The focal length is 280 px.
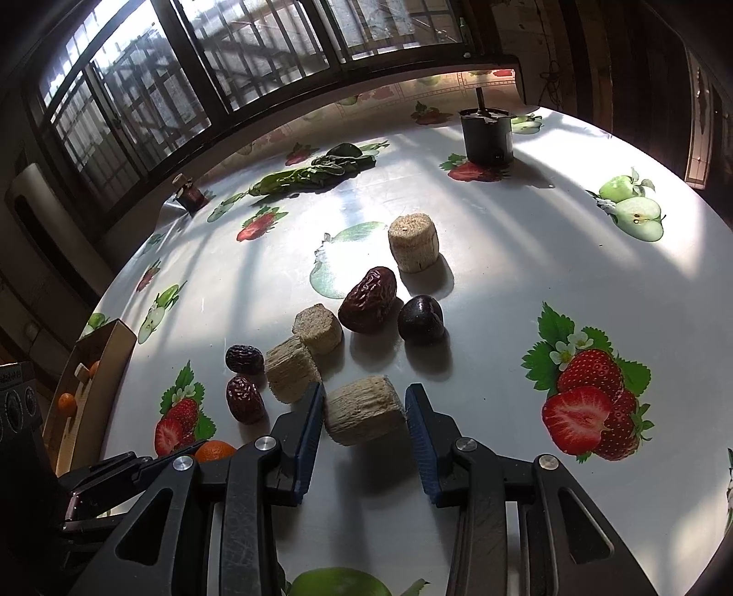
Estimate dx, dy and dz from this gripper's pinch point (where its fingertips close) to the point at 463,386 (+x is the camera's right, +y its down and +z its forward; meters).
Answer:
(0.049, -0.002, 0.000)

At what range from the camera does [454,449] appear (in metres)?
0.07

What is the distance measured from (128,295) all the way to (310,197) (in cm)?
39.3

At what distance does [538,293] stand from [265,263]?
233 millimetres

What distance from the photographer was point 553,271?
0.15 meters

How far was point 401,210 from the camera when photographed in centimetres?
24.4

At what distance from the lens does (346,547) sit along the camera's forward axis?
0.10 metres

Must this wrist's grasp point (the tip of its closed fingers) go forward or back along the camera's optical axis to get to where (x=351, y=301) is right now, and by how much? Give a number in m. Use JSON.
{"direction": "forward", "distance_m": 0.028}

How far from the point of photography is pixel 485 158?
0.25 meters

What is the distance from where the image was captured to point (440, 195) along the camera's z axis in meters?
0.24

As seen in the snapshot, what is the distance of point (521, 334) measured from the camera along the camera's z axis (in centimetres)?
13.5

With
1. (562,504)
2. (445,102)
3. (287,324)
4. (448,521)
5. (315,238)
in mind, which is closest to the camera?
(562,504)

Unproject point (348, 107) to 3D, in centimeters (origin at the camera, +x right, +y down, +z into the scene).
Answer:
(-2.6, -41.4, 44.3)

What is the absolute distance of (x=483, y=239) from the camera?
18.8 cm

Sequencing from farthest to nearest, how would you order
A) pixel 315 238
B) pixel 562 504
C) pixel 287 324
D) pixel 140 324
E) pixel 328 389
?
pixel 140 324, pixel 315 238, pixel 287 324, pixel 328 389, pixel 562 504

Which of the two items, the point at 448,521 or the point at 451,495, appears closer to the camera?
the point at 451,495

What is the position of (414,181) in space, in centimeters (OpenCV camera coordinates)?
(5.6, -14.5, 27.4)

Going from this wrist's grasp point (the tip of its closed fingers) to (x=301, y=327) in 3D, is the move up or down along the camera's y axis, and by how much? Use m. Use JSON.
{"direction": "up", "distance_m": 0.030}

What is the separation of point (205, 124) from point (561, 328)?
163.6 centimetres

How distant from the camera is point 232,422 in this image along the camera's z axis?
158 millimetres

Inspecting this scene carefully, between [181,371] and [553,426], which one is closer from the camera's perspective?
[553,426]

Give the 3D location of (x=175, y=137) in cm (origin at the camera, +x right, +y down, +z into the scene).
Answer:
(-102.5, -98.6, 105.5)

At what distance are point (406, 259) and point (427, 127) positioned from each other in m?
0.37

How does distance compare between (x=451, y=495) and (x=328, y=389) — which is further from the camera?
(x=328, y=389)

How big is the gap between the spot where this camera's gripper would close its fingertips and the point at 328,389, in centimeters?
3.1

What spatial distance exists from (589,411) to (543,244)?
122 millimetres

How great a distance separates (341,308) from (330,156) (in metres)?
0.28
